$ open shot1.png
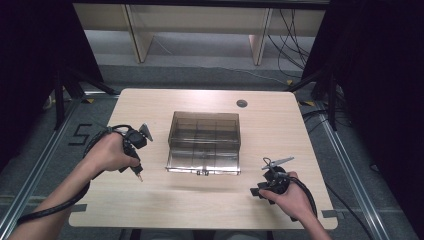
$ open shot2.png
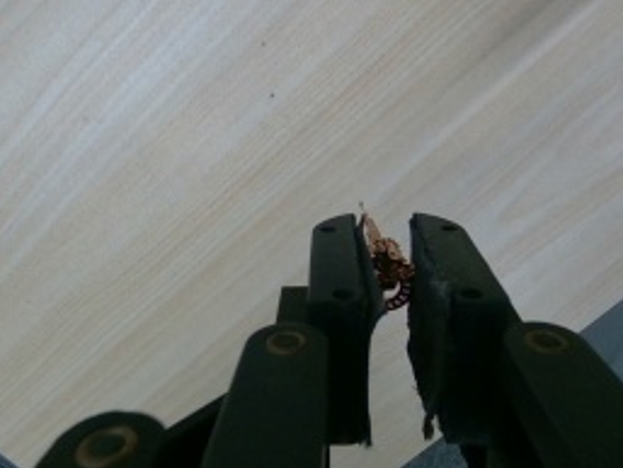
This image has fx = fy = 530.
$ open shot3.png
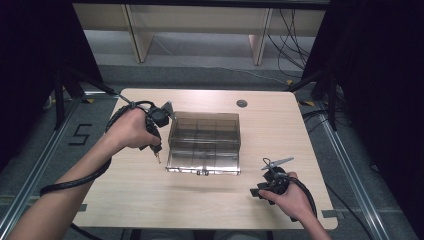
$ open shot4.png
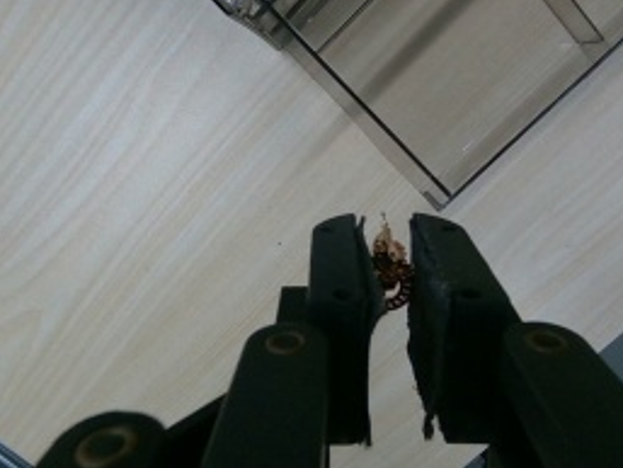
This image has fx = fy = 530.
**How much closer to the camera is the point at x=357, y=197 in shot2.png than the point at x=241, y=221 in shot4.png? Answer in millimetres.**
61mm.

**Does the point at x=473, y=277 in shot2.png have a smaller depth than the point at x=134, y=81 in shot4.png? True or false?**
True.

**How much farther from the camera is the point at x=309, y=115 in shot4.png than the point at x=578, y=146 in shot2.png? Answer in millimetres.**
52mm.

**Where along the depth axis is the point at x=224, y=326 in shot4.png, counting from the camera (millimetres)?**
288mm.

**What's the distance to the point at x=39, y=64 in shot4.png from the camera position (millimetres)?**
263mm.

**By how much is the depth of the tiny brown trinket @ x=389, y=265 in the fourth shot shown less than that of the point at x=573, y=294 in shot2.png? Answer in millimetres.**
113mm.

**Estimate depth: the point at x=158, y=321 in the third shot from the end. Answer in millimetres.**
228mm.

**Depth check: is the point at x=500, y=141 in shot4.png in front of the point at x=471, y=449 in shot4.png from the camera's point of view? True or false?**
True.

